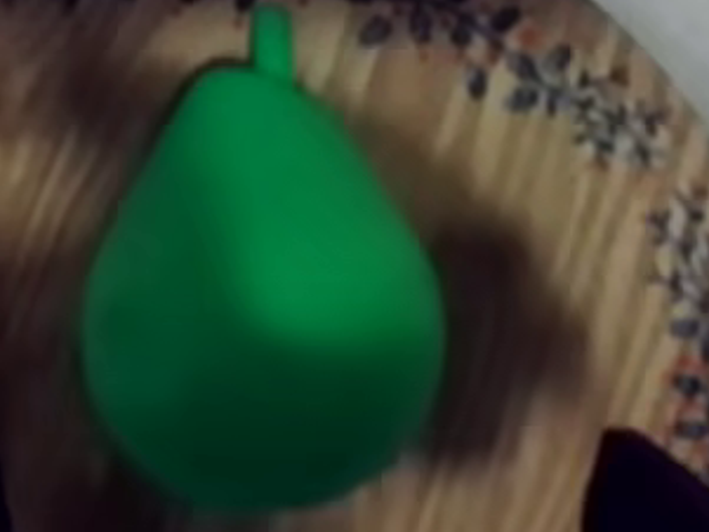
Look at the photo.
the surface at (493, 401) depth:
7.9 in
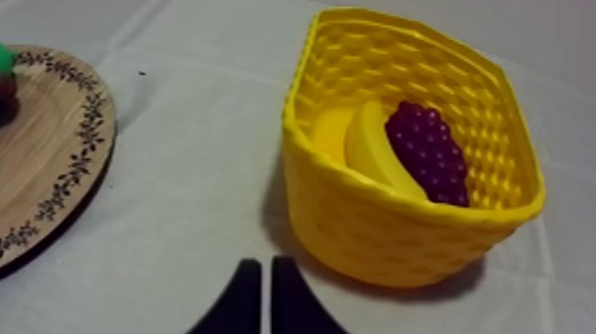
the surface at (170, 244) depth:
12.1 in
